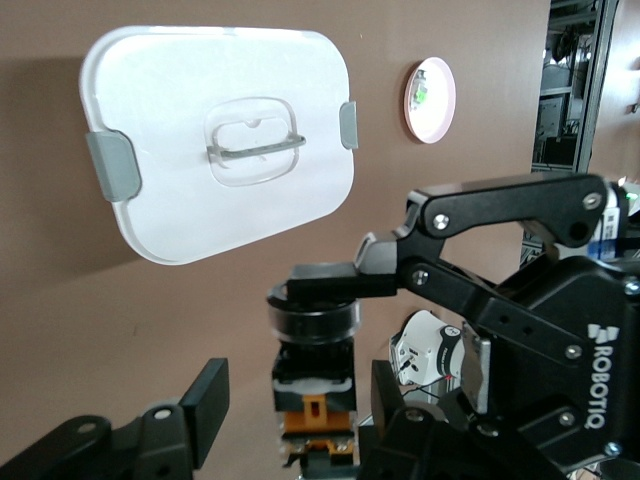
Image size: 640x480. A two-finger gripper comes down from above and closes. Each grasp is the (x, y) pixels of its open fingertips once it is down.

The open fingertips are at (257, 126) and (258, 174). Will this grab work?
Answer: Yes

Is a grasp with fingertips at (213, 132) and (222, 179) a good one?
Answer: No

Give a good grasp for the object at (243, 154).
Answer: [[259, 137], [262, 162]]

